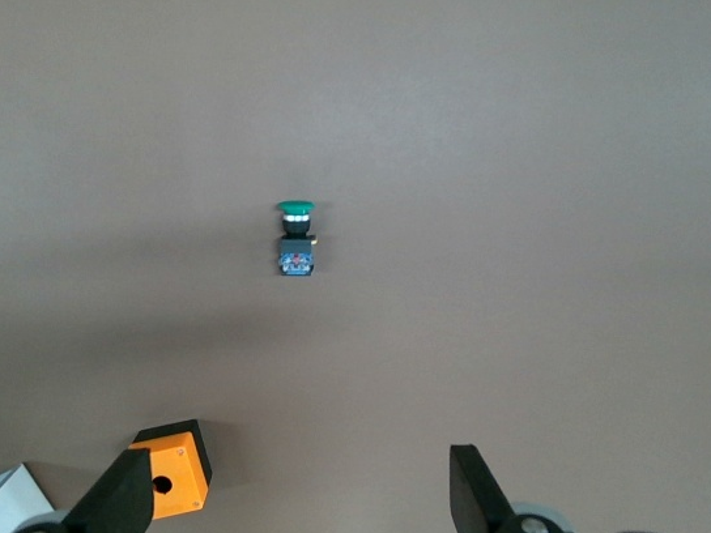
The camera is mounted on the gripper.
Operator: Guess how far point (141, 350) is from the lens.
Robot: I'd estimate 56.8 centimetres.
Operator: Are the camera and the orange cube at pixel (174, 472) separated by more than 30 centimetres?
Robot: yes
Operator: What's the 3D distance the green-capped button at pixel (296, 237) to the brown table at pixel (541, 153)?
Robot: About 28.6 centimetres apart.
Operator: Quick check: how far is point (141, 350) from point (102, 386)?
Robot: ~6.4 centimetres
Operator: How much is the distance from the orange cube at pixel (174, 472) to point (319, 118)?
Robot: Roughly 41.2 centimetres.
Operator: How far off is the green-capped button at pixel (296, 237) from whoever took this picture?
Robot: The green-capped button at pixel (296, 237) sits about 54.6 centimetres away.
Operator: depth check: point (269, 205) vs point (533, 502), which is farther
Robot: Point (533, 502) is the more distant one.
